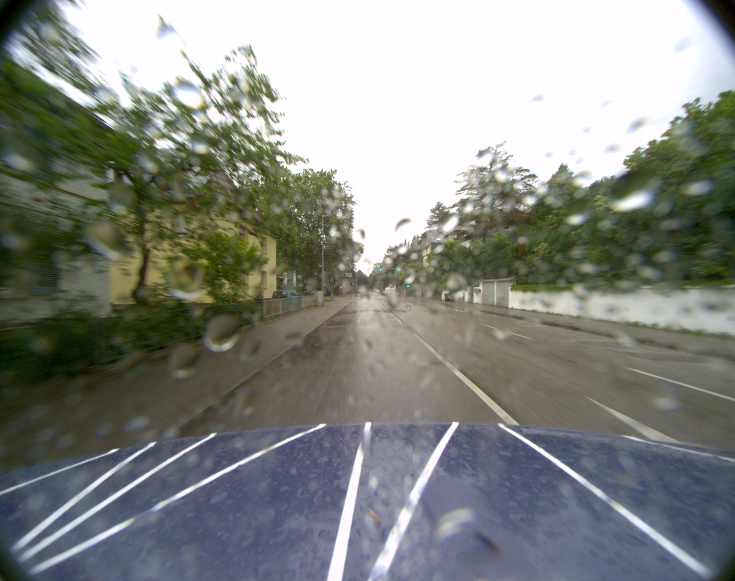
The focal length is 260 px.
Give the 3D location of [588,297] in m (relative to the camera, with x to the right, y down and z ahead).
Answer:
(10.84, 0.22, 12.72)

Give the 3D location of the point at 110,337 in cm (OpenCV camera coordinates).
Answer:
(-484, 83, 483)

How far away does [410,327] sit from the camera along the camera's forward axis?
10.5 metres

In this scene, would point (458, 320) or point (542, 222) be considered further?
point (542, 222)

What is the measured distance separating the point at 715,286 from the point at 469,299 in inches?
797

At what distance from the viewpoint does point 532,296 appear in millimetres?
17371

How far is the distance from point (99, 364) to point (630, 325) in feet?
54.4

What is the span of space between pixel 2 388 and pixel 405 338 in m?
8.33

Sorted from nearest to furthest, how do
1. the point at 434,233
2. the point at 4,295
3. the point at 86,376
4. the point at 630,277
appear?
the point at 86,376, the point at 4,295, the point at 630,277, the point at 434,233

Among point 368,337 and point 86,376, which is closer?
point 86,376

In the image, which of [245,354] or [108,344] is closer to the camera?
[108,344]

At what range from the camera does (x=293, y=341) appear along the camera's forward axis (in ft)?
27.7

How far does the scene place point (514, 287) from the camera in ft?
63.5

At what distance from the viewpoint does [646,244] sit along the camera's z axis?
33.0ft

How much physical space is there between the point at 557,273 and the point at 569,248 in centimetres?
150

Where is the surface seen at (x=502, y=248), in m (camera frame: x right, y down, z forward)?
(13.86, -4.65, 26.74)

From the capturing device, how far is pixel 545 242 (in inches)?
621

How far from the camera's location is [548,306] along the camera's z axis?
15754mm

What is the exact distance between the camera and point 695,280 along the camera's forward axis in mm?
8668

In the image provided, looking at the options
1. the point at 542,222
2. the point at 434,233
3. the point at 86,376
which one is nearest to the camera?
the point at 86,376

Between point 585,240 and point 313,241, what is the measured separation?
26.8 metres

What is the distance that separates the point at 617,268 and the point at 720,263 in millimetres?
3519

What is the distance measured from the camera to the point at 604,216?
41.1 ft
